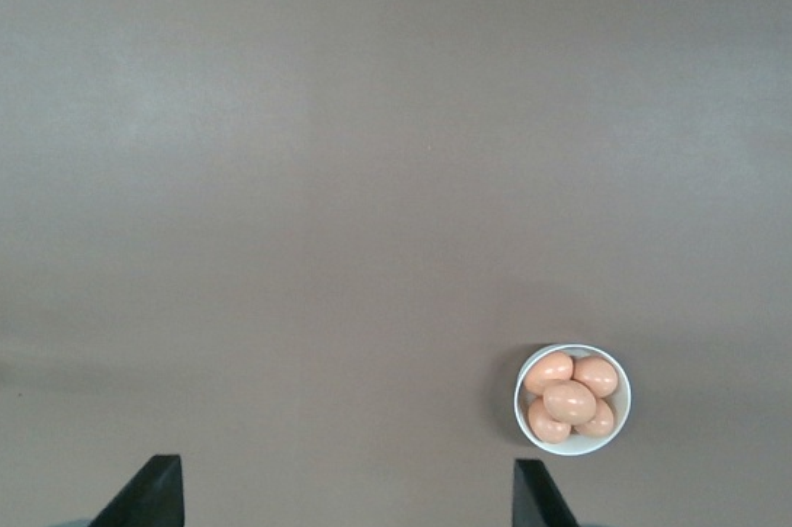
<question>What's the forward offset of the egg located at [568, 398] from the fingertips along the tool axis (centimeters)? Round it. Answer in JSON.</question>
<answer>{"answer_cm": 38}</answer>
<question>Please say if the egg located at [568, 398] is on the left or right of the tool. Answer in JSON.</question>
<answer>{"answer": "right"}</answer>
